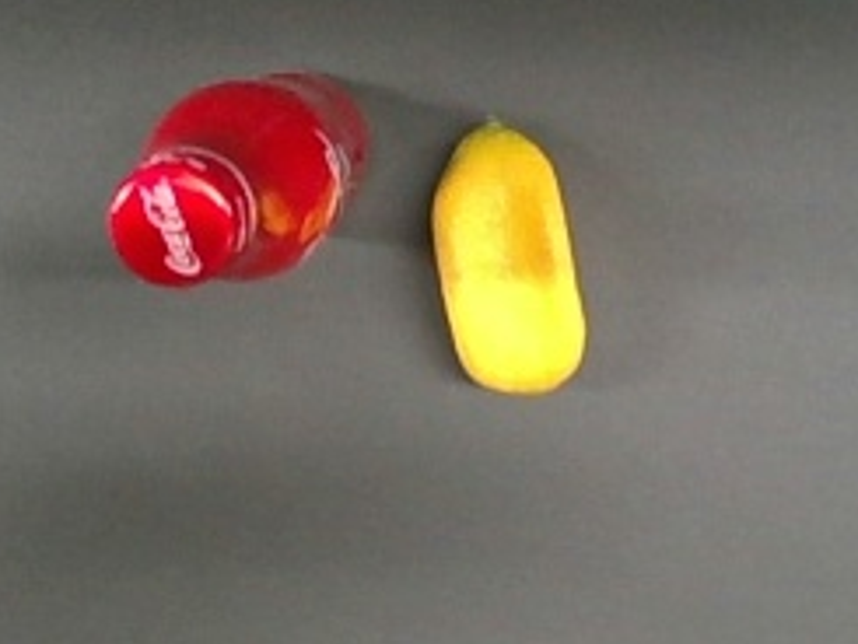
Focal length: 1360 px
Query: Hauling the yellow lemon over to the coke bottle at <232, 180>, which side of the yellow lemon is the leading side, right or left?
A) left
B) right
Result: A)
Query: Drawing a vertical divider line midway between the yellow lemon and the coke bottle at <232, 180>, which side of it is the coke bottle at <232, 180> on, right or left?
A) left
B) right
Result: A)
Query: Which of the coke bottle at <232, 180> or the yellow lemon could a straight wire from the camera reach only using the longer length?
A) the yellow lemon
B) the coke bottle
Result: A)
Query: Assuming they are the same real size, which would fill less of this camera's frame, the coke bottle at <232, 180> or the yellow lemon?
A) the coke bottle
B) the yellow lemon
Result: B)
